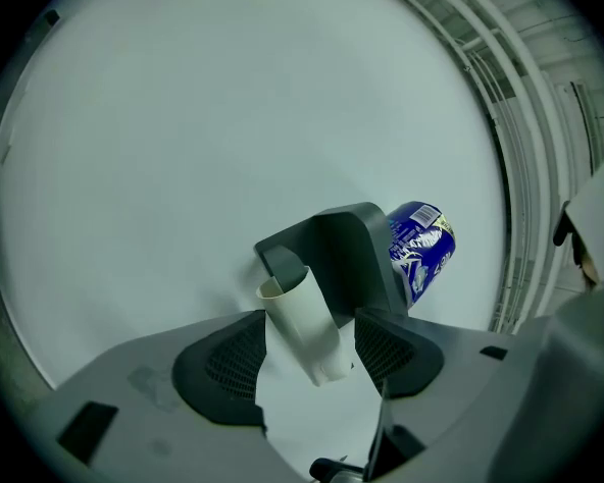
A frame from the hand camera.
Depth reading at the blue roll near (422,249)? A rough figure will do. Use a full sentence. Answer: The depth of the blue roll near (422,249) is 12 centimeters.
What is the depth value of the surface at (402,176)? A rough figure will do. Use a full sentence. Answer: As far as I can tell, the surface at (402,176) is 22 centimeters from the camera.
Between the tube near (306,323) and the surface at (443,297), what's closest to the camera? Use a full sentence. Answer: In this photo, of the tube near (306,323) and the surface at (443,297), the one closer to the camera is the tube near (306,323).
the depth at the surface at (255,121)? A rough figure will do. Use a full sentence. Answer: The camera depth at the surface at (255,121) is 15 centimeters.
